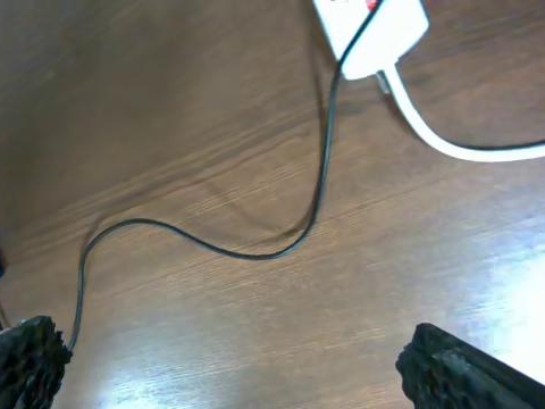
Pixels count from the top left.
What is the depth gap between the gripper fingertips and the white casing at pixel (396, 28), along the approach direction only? 224 millimeters.
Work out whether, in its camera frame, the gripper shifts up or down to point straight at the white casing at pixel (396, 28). Up.
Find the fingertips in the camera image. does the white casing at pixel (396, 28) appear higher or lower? Higher.
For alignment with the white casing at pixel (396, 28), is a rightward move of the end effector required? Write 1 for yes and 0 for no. 1
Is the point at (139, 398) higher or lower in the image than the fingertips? Lower.
